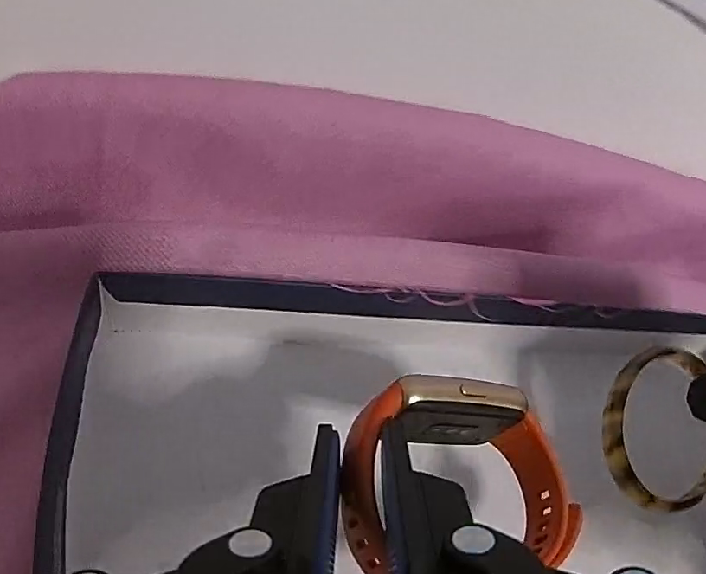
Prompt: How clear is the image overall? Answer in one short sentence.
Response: The image is a little soft and grainy, but the main objects are easy to make out.

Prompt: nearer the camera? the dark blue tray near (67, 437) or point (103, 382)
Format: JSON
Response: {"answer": "dark blue tray near (67, 437)"}

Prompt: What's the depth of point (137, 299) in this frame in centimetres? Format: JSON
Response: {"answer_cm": 16.5}

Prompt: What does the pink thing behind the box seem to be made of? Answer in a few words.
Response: Woven fabric

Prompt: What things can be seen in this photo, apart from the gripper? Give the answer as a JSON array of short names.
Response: ["orange watch", "patterned ring-shaped band", "shallow box with dark blue edges", "pink cloth", "white surface"]

